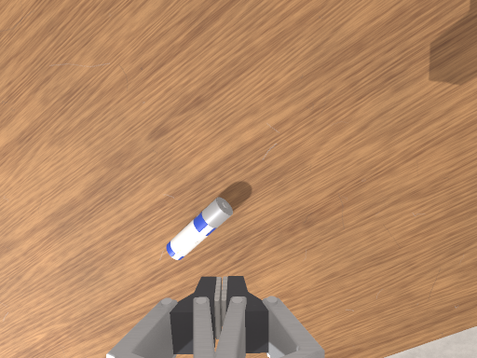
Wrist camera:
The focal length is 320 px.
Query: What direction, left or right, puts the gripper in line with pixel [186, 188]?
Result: Confirmed: left.
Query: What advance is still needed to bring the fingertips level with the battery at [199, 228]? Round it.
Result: 9 cm along the approach axis.
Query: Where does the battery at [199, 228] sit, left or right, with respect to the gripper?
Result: I'm going with left.
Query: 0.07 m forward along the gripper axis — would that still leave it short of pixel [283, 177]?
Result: Yes.
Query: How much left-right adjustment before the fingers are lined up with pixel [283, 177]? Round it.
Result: Roughly 4 cm right.
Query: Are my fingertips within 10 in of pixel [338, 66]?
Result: Yes.
